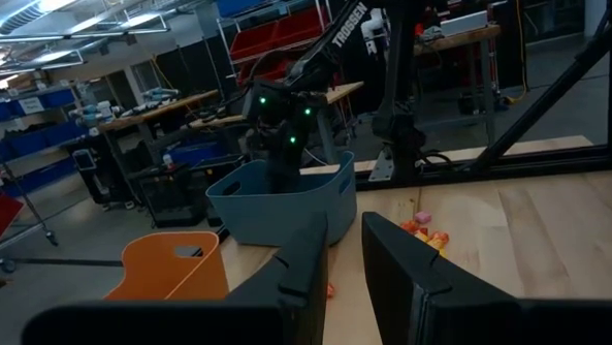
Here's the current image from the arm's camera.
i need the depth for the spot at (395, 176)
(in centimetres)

71.4 centimetres

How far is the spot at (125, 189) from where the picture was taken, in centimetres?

371.0 centimetres

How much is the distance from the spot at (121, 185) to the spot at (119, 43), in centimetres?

276.6 centimetres

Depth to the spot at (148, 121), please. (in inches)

133.3 inches

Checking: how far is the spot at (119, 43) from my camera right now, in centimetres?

519.2 centimetres

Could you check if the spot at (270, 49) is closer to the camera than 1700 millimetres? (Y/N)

N

